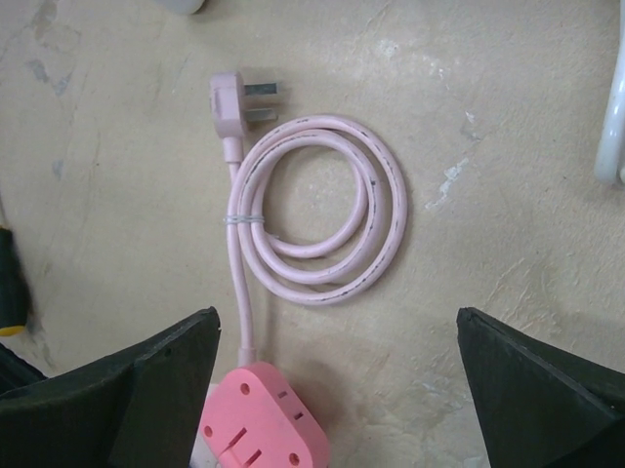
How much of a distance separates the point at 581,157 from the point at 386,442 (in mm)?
167

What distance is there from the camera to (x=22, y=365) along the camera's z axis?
15.73 inches

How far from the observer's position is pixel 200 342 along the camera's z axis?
0.129 metres

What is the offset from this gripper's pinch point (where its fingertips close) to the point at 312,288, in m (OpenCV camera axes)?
(-0.009, 0.002, 0.093)

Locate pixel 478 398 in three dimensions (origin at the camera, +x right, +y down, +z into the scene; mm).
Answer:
(50, 50, 123)

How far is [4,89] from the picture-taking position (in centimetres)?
42.3

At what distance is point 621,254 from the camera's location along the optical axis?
0.536ft

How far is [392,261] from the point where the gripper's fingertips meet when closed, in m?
0.077

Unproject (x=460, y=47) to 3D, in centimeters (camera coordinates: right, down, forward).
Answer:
(7.1, -9.0, 19.9)

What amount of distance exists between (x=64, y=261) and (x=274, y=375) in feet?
0.815

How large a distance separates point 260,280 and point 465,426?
0.129m

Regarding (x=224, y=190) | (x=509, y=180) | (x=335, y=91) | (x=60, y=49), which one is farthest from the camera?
(x=60, y=49)

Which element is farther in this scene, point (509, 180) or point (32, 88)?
point (32, 88)

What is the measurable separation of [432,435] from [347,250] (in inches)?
4.05

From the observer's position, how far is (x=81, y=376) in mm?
88

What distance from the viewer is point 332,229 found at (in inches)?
9.24

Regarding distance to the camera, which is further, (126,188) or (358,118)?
(126,188)

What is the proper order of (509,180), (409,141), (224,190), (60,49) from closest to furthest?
1. (509,180)
2. (409,141)
3. (224,190)
4. (60,49)

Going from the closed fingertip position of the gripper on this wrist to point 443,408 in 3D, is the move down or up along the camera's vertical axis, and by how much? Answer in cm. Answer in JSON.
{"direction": "down", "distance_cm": 5.7}

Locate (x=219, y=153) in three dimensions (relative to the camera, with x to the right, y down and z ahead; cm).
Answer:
(-6.0, -5.2, 27.9)

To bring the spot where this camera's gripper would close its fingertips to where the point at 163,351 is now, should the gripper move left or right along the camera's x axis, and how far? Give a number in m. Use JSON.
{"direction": "left", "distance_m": 0.045}

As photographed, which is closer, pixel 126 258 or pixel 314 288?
pixel 314 288

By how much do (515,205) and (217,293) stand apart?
0.187 meters

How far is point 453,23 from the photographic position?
20.1cm

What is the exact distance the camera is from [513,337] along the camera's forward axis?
105 millimetres

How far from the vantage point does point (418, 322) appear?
208mm

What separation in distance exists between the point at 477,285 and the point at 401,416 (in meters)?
0.079
